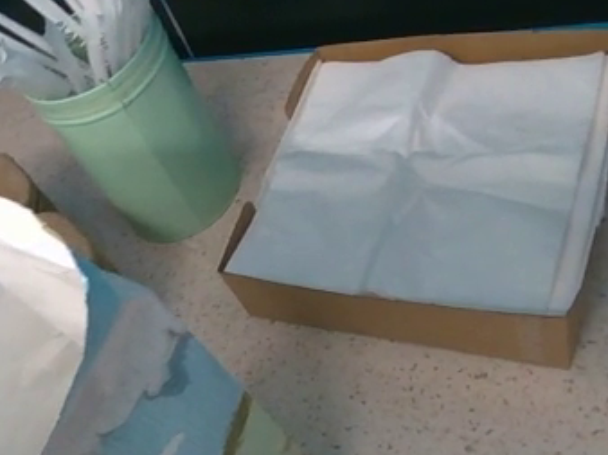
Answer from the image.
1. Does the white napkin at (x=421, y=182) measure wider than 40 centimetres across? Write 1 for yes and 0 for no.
0
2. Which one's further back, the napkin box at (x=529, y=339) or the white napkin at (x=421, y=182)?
The white napkin.
